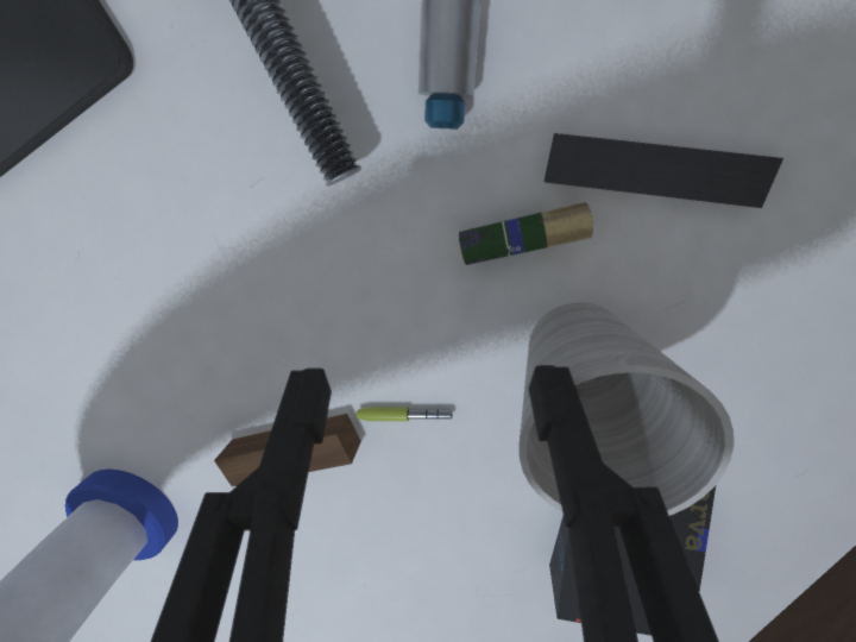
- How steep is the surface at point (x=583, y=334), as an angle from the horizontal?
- 83°.
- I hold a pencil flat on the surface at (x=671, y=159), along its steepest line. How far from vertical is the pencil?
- 90°.
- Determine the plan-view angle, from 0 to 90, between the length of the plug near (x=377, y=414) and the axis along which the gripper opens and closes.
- 5°.
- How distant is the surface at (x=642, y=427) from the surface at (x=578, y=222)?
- 0.106 m.
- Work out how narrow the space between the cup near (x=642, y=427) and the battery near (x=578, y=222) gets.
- 0.036 m.
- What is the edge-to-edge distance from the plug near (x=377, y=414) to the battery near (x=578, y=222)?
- 0.101 m.
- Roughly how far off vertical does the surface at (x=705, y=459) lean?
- 8°.
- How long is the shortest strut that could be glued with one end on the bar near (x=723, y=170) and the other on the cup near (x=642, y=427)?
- 0.060 m.
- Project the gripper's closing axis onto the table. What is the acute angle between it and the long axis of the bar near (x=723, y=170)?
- 7°.
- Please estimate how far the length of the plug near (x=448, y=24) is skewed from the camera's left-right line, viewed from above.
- 87°.
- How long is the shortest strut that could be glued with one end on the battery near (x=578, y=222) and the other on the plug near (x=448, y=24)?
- 0.048 m.
